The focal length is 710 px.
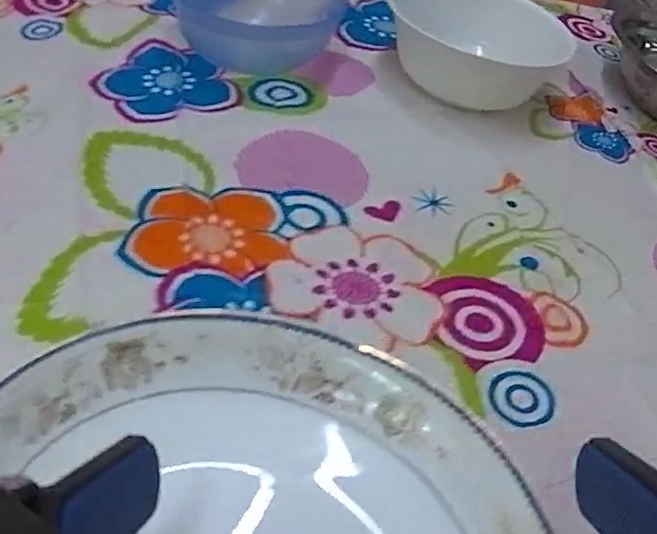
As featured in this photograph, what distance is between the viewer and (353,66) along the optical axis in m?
0.415

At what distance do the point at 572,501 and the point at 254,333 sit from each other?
126mm

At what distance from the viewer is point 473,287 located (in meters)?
0.298

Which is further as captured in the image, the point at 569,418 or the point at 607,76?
the point at 607,76

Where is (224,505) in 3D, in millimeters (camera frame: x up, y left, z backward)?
(-71, 32, -202)

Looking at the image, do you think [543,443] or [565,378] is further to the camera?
[565,378]

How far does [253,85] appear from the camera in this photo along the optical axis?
383 millimetres

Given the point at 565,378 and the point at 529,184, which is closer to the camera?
the point at 565,378

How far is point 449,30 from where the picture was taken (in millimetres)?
434

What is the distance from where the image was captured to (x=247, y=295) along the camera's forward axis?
0.274 meters

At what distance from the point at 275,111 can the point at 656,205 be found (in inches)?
8.56

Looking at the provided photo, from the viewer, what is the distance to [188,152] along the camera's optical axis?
33.1 cm

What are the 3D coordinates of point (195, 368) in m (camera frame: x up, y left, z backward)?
(-0.031, 0.041, -0.212)

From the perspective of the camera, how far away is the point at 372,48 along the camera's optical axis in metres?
0.434

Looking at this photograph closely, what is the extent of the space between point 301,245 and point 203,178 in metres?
0.059

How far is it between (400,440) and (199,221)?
0.457ft

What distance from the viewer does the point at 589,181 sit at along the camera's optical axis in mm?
373

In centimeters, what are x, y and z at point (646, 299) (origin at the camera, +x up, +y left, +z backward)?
(-1.5, -14.9, -31.0)

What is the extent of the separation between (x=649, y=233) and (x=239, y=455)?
25.2 centimetres

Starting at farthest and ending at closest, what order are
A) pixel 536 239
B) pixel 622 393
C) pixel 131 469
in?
pixel 536 239, pixel 622 393, pixel 131 469

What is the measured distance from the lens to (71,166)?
31.1 centimetres

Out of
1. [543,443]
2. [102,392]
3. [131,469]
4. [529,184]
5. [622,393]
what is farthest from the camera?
[529,184]

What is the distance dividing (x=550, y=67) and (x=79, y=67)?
0.854 ft
